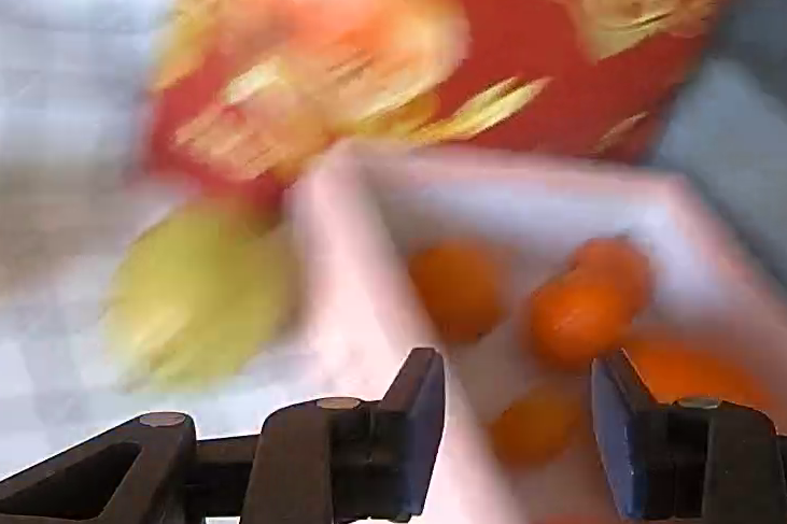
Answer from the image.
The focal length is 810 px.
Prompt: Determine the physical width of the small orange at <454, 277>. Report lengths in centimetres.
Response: 3.6 cm

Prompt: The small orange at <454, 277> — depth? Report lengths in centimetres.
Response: 32.5 cm

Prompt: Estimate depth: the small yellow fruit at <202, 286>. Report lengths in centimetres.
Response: 24.4 cm

